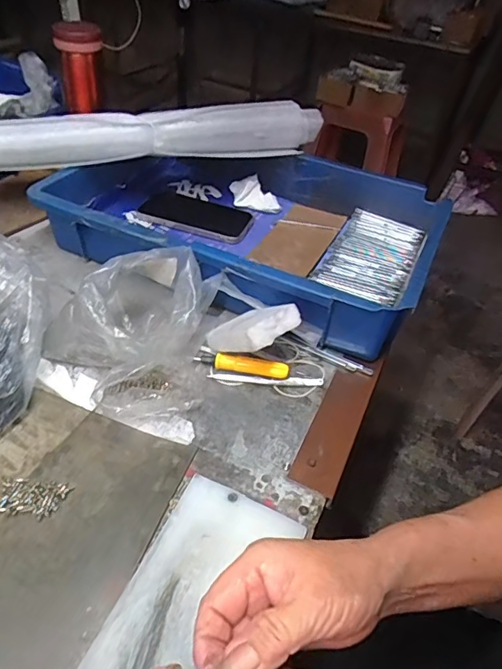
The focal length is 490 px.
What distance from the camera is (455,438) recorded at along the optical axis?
1168mm

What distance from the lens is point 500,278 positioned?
1.701 meters

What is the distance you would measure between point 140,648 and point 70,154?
0.495m

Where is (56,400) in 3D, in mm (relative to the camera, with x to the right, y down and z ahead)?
(-168, 57, 421)

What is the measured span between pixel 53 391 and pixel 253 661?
29.0cm

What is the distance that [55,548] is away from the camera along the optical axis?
1.097 feet

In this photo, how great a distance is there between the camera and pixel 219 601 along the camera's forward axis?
0.812 ft

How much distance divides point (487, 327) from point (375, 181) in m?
1.093

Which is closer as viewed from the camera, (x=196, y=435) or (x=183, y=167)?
(x=196, y=435)

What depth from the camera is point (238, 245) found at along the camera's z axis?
23.95 inches

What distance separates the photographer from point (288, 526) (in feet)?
1.148

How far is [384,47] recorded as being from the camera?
1.464 metres

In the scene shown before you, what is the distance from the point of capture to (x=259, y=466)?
0.394 meters

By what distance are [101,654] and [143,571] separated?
1.96 inches

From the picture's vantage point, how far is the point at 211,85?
230.5 cm

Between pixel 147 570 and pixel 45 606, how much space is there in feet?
0.215

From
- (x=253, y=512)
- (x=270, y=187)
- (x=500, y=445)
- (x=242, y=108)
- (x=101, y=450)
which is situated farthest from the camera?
(x=500, y=445)

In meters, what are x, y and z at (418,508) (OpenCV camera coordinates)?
(0.361, 0.376, 1.053)

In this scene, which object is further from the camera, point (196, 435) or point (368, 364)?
point (368, 364)

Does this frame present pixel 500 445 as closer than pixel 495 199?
Yes

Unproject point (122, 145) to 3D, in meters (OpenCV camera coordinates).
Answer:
(-0.148, -0.218, 0.563)

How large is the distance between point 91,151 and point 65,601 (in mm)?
458

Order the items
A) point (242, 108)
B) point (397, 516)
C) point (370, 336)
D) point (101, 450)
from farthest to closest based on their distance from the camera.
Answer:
point (397, 516), point (242, 108), point (370, 336), point (101, 450)
